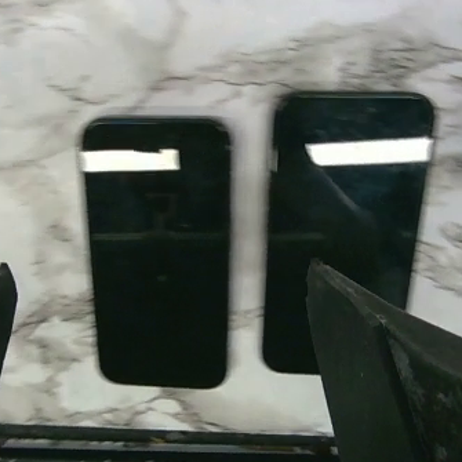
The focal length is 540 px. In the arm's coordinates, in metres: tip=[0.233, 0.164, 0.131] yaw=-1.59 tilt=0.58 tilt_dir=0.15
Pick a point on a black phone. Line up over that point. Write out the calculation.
Black phone: at (155, 170)
Going straight down, the gripper lands at: (194, 181)
Error right in the image ≈ -0.018 m
Error up in the image ≈ 0.006 m
Image right, in the arm's axes = (cos(yaw), sin(yaw)) = (cos(-1.59), sin(-1.59)) = (-0.019, -1.000)
Image up, in the arm's axes = (-sin(yaw), cos(yaw)) = (1.000, -0.019)
Move = error right * image right + error up * image up = -0.018 * (-0.019, -1.000) + 0.006 * (1.000, -0.019) = (0.006, 0.018) m
New position = tip + move = (0.233, 0.164) + (0.006, 0.018) = (0.239, 0.182) m
Length of the move = sqrt(0.006^2 + 0.018^2) = 0.019 m
Already lined up (within 0.02 m)? 0.019 < 0.02, so yes
